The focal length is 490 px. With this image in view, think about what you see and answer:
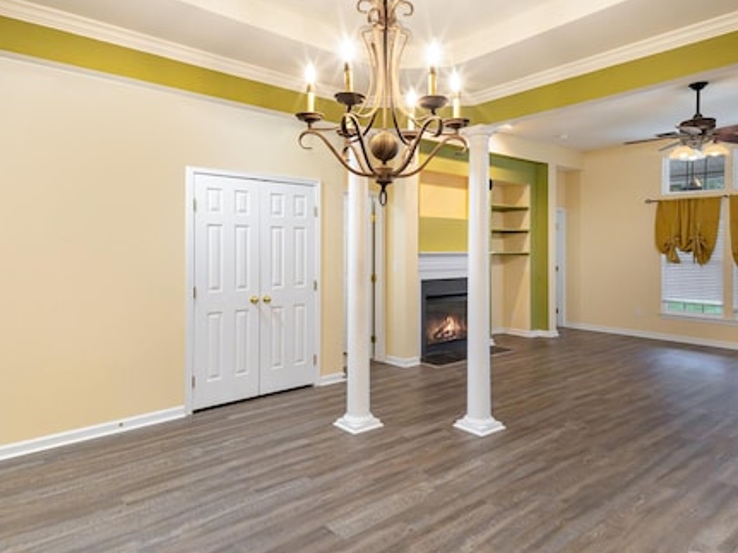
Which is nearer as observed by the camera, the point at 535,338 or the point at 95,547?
the point at 95,547

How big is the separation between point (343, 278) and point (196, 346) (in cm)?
170

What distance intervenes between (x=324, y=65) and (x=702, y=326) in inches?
266

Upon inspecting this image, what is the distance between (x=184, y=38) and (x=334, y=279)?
2.63 metres

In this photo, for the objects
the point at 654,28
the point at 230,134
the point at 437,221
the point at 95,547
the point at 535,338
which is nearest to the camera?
the point at 95,547

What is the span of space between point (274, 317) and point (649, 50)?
12.6ft

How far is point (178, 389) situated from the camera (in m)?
4.25

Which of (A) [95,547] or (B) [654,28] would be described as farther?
(B) [654,28]

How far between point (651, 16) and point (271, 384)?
4.30 meters

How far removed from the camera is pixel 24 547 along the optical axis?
8.22 ft

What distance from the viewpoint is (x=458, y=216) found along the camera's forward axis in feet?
23.1

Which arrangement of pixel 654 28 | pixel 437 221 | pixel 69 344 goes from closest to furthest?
1. pixel 654 28
2. pixel 69 344
3. pixel 437 221

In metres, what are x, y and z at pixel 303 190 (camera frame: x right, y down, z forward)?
(-0.65, -0.88, 4.91)

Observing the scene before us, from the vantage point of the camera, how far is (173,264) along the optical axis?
4152mm

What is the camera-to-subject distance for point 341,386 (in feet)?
17.0

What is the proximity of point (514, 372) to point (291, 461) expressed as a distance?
3.25 meters

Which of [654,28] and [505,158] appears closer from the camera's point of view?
[654,28]

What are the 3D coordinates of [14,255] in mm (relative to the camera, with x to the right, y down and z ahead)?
(-2424, -148, 3421)

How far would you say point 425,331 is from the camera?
646 centimetres

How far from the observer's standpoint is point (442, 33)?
3742mm

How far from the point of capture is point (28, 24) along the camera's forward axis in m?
3.13

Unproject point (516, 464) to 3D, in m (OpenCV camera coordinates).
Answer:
(1.00, 1.27, 3.32)

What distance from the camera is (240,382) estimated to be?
463 cm
